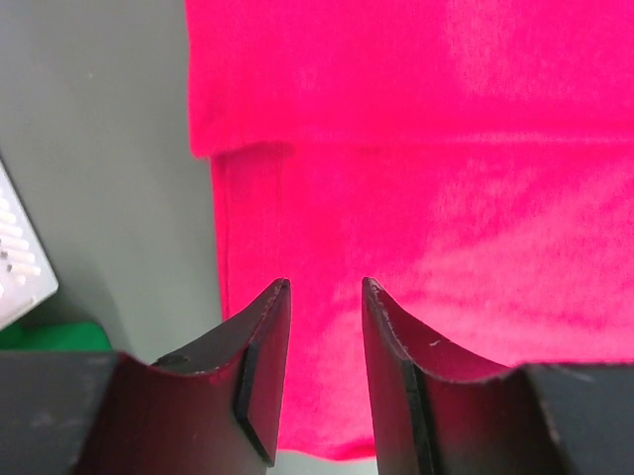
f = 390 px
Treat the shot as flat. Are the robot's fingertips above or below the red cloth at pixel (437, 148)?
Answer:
The robot's fingertips appear below the red cloth at pixel (437, 148) in the shot.
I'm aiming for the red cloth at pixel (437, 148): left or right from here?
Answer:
Should be right.
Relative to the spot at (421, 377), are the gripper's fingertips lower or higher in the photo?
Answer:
In the photo, the gripper's fingertips appear higher than the spot at (421, 377).
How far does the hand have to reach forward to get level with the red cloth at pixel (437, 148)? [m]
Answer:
Looks like 0.044 meters.
